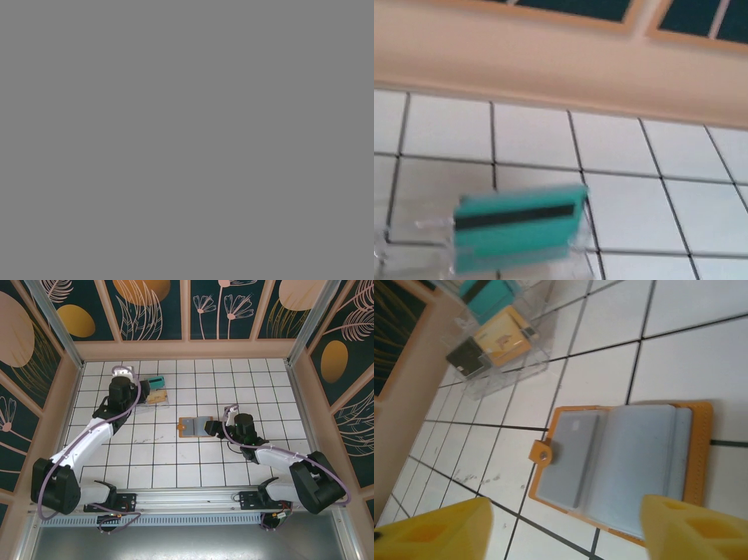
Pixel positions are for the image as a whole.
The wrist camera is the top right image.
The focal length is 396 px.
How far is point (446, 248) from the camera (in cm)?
35.3
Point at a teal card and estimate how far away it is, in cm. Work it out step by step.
Position in the image: (519, 227)
Edges: (451, 238), (581, 223)
Apparent size = sqrt((581 - 451)**2 + (238 - 223)**2) = 131 px
Physical size ~ 9.1 cm
Depth = focal length * physical size / apparent size = 396 * 9.1 / 131 = 27.5 cm
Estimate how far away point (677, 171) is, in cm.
47.5
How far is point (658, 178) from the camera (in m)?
0.46
